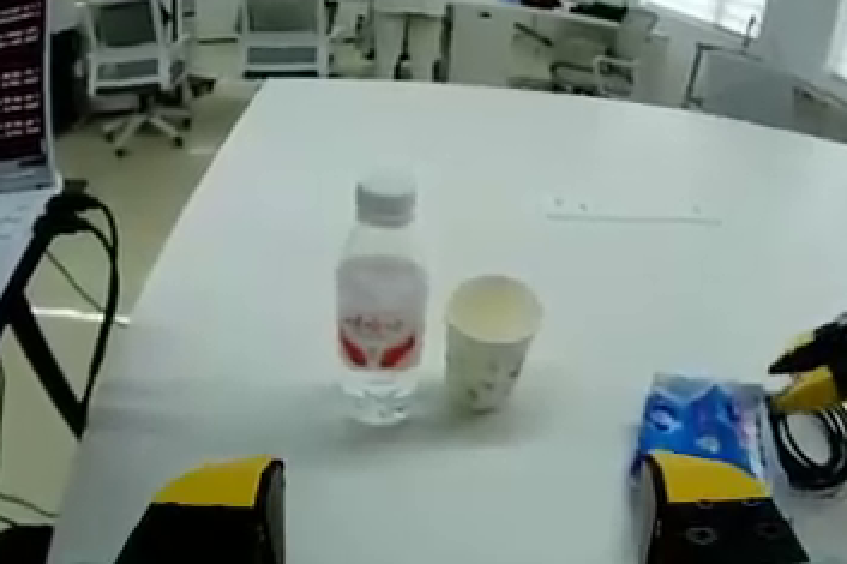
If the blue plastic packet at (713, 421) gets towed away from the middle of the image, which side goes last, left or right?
left
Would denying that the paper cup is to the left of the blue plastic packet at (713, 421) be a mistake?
yes
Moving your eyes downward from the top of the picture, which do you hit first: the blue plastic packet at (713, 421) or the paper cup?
the paper cup
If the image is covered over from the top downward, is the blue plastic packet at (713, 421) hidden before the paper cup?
no
